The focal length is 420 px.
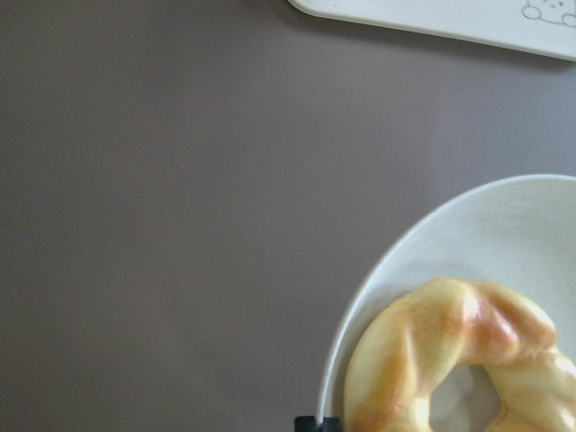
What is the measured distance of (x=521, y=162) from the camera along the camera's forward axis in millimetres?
331

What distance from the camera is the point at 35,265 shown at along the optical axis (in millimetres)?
248

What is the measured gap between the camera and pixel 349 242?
289 millimetres

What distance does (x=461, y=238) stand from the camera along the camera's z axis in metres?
0.185

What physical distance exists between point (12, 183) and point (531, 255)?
289mm

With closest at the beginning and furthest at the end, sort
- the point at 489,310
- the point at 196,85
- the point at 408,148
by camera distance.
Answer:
the point at 489,310 → the point at 196,85 → the point at 408,148

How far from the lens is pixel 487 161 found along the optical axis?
32.4cm

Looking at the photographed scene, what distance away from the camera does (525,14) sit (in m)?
0.359

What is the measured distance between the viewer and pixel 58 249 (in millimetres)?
251

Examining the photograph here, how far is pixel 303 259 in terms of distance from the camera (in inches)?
11.09

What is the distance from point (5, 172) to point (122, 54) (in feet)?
0.339

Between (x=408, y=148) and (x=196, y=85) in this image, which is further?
(x=408, y=148)

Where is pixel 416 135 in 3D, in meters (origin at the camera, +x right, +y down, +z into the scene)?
(0.096, -0.062, 0.315)

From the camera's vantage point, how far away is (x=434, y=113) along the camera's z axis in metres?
0.320

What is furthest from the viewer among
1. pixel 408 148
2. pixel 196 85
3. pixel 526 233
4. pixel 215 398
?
pixel 408 148

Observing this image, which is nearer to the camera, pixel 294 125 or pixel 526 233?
pixel 526 233

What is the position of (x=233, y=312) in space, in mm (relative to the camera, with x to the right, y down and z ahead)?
(-35, 60, 266)

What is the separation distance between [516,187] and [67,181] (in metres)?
0.247

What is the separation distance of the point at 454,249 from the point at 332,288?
0.112 meters

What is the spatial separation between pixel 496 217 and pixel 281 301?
0.141 meters

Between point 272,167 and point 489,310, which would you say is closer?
point 489,310

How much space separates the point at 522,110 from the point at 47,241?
0.361 m

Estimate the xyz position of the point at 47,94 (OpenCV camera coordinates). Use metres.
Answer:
(-0.151, -0.077, 0.261)
